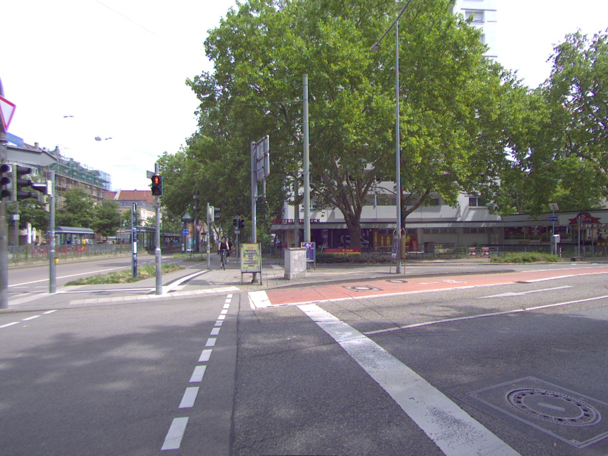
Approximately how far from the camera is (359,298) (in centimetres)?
962

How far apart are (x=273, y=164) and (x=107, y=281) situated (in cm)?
1497

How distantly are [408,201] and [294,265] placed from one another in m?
34.4

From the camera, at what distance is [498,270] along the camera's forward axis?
1642cm

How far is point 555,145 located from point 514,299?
40.8m

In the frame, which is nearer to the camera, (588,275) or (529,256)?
(588,275)

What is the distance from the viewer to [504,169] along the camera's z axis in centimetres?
3334

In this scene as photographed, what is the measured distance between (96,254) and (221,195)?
1833 centimetres

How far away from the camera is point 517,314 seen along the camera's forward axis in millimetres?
7062

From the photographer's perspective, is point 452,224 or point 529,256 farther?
point 452,224

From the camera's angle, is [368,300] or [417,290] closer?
[368,300]

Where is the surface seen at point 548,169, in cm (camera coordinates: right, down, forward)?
(2362, -544, 3636)

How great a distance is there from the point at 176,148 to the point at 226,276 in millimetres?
62767

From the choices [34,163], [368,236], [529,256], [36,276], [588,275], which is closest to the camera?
[34,163]

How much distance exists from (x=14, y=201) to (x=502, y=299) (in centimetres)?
1160

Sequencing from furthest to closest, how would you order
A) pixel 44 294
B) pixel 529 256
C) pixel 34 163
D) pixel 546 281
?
pixel 529 256, pixel 546 281, pixel 44 294, pixel 34 163

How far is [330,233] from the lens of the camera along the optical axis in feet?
143

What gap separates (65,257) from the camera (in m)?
28.5

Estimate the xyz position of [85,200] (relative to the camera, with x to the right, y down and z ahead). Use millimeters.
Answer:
(-41832, -5042, 71353)

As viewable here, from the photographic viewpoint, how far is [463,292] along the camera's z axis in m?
10.5

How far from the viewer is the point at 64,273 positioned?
58.9ft

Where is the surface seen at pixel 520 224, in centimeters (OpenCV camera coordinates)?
(2591, -36, 4493)

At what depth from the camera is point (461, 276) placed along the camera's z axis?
14.2 m
